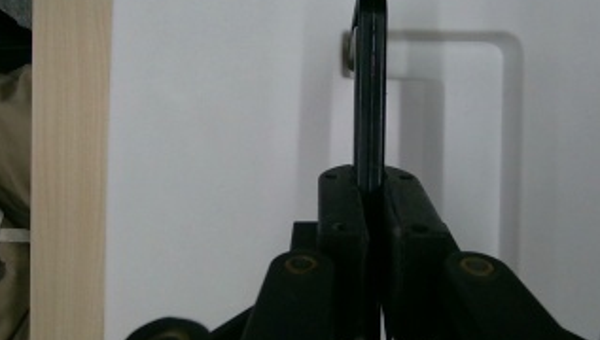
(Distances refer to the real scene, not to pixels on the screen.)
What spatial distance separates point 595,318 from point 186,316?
29.3 centimetres

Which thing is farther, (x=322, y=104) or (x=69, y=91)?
(x=69, y=91)

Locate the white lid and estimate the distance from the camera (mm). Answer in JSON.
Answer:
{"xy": [207, 131], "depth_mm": 305}

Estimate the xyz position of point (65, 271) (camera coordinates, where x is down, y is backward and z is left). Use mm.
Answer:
(77, -323, 178)

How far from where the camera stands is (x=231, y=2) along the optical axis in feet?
0.99

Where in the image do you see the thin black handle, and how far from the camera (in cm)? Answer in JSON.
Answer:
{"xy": [371, 84], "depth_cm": 11.0}

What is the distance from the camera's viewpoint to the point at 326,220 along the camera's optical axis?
0.09 m

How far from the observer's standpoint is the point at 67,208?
323 mm

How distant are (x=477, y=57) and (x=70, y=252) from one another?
334 mm

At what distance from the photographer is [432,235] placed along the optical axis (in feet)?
0.27

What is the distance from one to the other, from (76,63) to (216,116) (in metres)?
0.12

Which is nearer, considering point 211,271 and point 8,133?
point 211,271

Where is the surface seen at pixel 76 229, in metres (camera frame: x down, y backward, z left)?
(0.045, -0.322, 0.169)

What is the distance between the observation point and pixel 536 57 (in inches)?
10.95

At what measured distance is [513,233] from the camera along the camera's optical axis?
281 millimetres

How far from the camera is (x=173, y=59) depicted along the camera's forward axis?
1.009ft

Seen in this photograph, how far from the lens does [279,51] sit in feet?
0.97

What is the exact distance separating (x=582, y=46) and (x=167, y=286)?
0.34m

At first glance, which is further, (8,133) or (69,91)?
(8,133)
